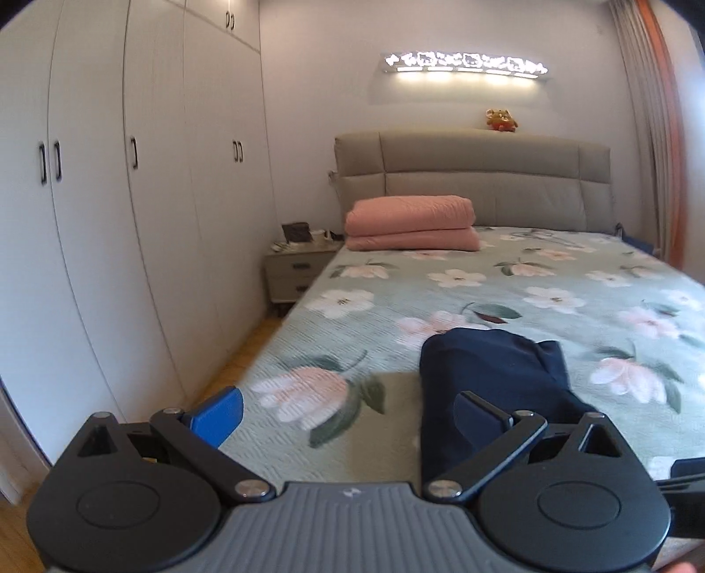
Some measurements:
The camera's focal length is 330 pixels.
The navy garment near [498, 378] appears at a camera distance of 42.1cm.
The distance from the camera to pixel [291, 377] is 60.8cm.
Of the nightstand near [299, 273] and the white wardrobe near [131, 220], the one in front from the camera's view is the white wardrobe.
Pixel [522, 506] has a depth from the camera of 5.1cm.
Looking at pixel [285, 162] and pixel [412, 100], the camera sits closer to pixel [412, 100].
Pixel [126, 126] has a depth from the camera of 84.3cm.
